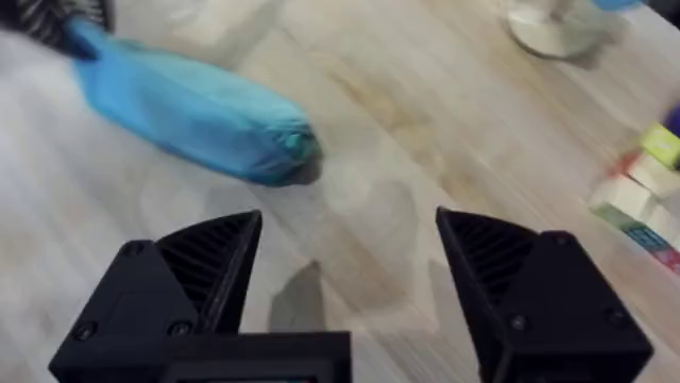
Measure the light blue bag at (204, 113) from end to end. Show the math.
Physical size ~ 20.9 cm
Edge pixels: (77, 62), (311, 157)
Size in pixels = sqrt((311 - 77)**2 + (157 - 62)**2) = 253 px
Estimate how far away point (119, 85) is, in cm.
30.3
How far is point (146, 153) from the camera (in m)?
0.37
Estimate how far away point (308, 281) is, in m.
0.34
